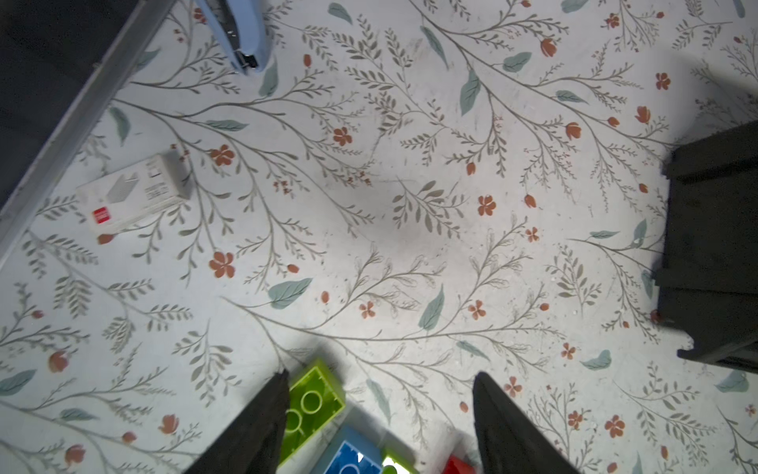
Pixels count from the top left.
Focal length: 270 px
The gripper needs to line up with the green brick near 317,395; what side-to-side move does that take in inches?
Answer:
Left: 1.6 in
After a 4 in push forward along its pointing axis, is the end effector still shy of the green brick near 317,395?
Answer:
No
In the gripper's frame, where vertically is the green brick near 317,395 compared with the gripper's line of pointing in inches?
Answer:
Down: 3.1 in
